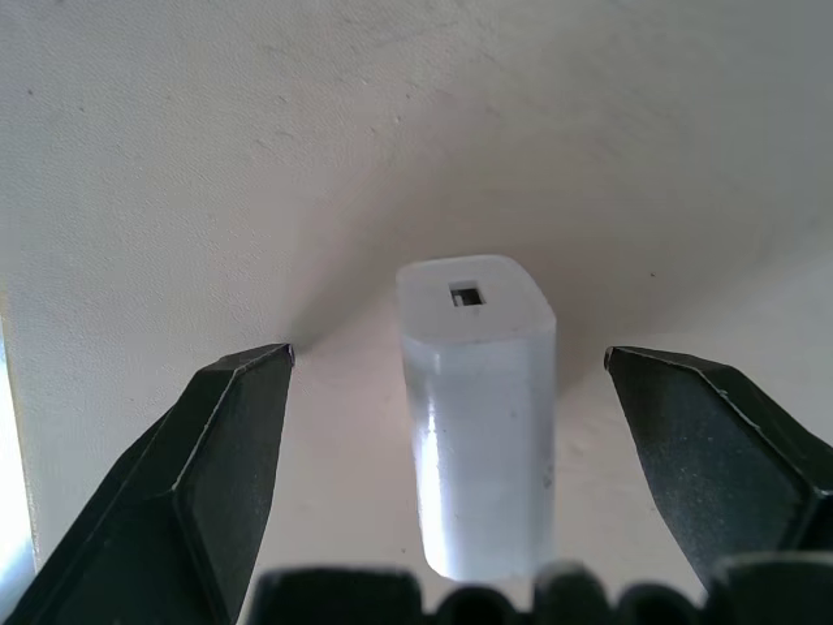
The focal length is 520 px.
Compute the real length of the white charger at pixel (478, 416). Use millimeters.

Roughly 56 mm.

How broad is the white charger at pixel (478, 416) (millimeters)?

Roughly 23 mm.

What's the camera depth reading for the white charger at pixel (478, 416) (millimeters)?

Roughly 79 mm.

